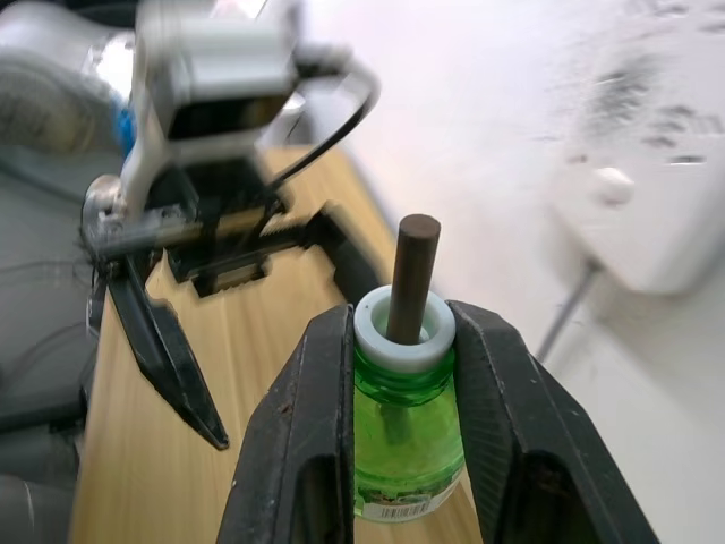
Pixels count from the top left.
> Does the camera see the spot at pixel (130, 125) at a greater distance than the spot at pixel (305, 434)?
yes
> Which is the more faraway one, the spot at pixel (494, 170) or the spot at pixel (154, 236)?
spot at pixel (494, 170)
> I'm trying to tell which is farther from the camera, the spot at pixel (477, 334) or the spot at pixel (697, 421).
spot at pixel (697, 421)
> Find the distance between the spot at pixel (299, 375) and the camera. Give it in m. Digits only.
0.072
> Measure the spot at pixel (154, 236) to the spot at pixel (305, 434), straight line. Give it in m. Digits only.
0.121
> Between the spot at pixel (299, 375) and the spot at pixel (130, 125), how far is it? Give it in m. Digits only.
0.172
